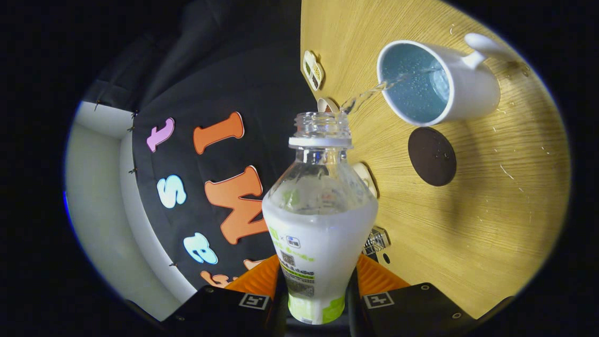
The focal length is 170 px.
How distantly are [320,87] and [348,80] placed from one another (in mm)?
189

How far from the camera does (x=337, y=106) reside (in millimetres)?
454

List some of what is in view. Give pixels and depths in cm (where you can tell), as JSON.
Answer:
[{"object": "bottle", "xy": [318, 220], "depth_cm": 6.8}, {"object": "white cup", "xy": [440, 82], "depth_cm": 10.4}, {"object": "wooden table", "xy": [494, 203]}, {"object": "thin clear stream", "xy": [369, 94]}, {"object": "dark round coaster", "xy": [431, 156], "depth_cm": 19.5}]

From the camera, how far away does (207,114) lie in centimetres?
78.4

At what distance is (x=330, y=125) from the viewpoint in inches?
3.19

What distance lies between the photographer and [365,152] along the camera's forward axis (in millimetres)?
396

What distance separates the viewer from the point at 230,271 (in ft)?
2.375

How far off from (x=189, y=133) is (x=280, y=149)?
1.778 ft

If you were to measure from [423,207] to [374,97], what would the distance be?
0.249 m

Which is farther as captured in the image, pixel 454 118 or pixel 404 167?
pixel 404 167

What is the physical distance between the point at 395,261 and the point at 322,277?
0.455 meters

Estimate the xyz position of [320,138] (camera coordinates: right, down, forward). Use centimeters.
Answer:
(0.9, -1.6, 7.8)

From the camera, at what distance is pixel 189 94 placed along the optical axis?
80.9 cm

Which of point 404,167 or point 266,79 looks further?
point 266,79

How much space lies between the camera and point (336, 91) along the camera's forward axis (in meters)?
0.423

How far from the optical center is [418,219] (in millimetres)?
260

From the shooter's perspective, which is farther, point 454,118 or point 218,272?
point 218,272

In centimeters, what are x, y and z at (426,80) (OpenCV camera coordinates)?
(11.7, -10.1, 11.2)
